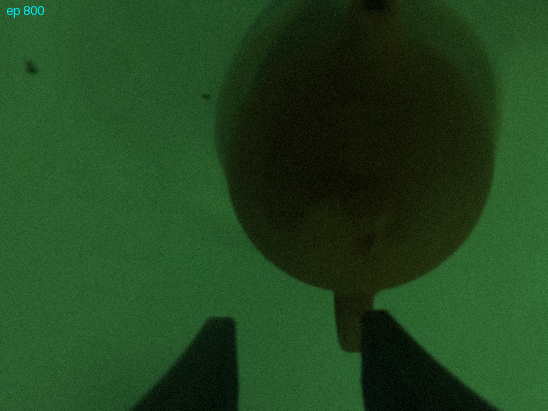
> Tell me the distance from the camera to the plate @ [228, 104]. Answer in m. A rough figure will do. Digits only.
0.21
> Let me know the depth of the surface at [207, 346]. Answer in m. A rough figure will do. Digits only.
0.10
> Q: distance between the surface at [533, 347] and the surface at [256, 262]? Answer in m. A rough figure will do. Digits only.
0.14
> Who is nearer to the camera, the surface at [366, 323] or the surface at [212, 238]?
surface at [366, 323]
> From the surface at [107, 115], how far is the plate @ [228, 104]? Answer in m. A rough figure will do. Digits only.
0.05
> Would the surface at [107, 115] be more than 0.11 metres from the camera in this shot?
Yes.
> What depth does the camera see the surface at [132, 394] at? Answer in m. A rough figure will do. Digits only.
0.29
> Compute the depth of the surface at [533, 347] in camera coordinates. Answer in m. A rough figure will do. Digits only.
0.25
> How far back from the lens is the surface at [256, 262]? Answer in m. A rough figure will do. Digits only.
0.25
